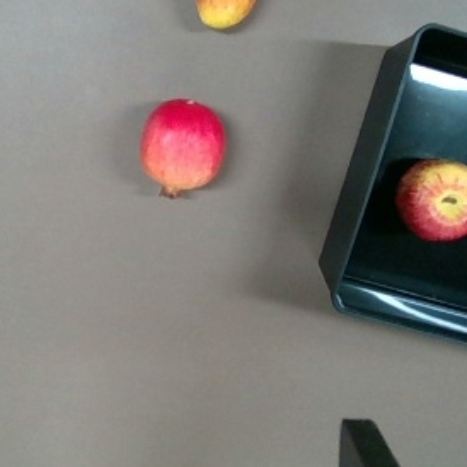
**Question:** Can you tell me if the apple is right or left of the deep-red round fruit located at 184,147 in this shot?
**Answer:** right

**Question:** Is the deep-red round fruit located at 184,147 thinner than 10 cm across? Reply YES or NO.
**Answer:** YES

